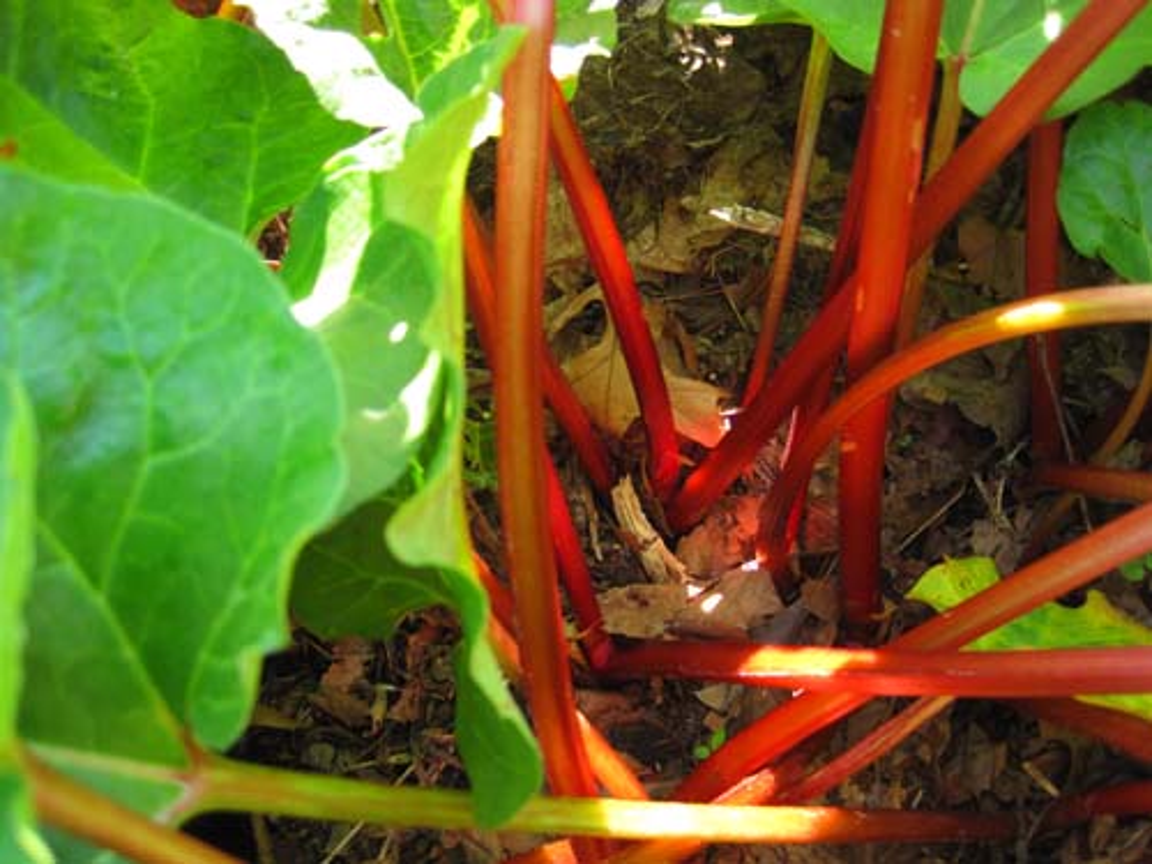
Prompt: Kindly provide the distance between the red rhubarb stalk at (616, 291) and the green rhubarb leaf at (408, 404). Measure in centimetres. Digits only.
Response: 24.6

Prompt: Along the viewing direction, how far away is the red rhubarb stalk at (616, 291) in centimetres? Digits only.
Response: 89.6

